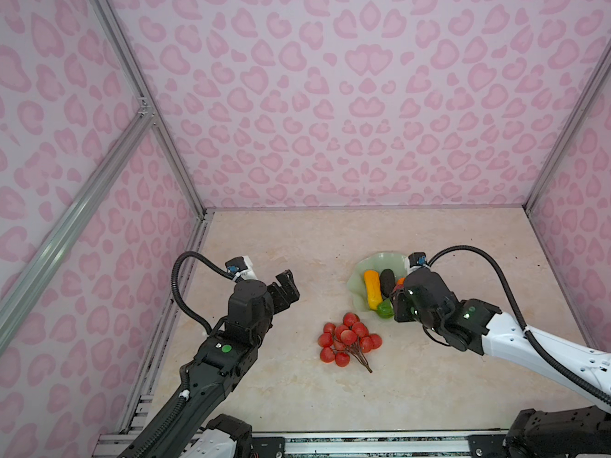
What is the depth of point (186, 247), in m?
1.19
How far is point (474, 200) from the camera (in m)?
1.26
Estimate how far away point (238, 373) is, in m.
0.56
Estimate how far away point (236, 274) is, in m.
0.66
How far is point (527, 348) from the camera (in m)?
0.51
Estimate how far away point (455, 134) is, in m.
1.05
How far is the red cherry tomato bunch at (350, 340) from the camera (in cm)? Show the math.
Edges: (321, 333), (380, 347)
Real size ≈ 15.5 cm
Size in pixels = √((380 - 321)² + (347 - 333)²) = 61 px
Focal length ≈ 340 px
Distance from the camera = focal length × real size / size in pixels = 340 × 15.5 / 61 = 86.4 cm
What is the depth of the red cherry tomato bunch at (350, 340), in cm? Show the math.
Edges: (344, 367), (356, 314)
Real size ≈ 13.4 cm
Size in pixels = √((356 - 344)² + (367 - 314)²) = 54 px
Distance from the camera = focal length × real size / size in pixels = 340 × 13.4 / 54 = 84.4 cm
